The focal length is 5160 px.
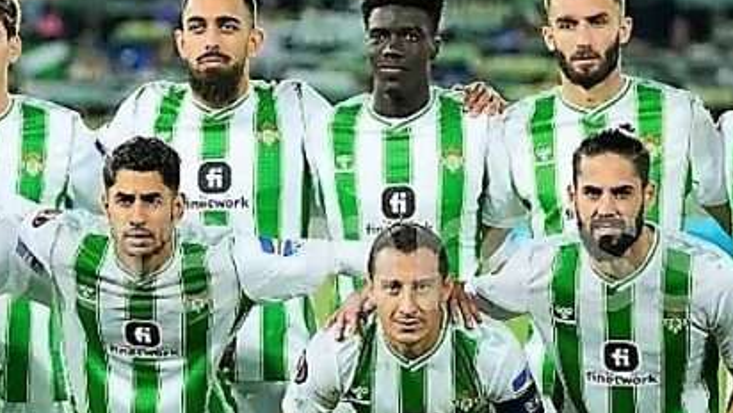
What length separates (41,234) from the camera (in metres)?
11.9

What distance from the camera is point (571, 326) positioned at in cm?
1156

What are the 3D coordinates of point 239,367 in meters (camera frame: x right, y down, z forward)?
(-0.30, 0.38, 12.23)

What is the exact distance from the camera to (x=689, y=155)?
1229cm

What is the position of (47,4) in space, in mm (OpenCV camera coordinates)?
(-3356, -2123, 54262)

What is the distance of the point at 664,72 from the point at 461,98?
38874 millimetres

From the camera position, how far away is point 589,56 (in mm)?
12211

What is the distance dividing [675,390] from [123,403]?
1.29 metres

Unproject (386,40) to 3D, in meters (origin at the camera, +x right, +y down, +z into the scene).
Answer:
(0.05, -0.40, 12.33)

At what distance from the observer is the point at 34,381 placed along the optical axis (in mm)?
12641

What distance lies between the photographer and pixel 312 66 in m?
52.3

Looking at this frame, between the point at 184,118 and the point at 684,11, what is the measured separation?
4125 cm

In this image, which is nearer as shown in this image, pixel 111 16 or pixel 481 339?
pixel 481 339

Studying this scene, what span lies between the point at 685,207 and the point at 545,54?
40.6 metres

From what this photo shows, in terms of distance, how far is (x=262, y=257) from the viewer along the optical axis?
11.9m

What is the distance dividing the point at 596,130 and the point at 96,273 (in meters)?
1.28

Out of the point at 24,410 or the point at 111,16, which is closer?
the point at 24,410

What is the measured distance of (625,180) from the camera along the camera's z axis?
11.2 metres

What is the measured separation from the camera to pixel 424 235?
36.9 ft

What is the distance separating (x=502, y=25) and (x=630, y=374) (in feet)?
139
